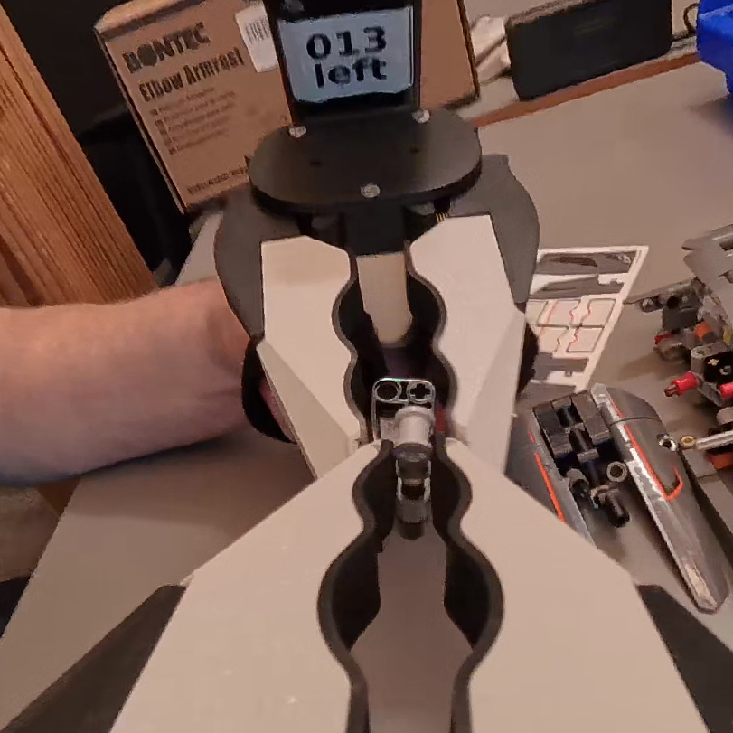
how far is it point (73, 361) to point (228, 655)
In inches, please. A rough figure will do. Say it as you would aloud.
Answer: thirteen inches
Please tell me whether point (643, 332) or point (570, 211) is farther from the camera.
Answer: point (570, 211)
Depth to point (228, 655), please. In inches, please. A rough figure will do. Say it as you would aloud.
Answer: three inches
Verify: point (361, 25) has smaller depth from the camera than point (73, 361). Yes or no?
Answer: yes
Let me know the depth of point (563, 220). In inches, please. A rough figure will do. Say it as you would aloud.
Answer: nineteen inches
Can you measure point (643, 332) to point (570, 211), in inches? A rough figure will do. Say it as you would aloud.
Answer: six inches
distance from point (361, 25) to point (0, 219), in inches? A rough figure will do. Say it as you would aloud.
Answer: twenty inches
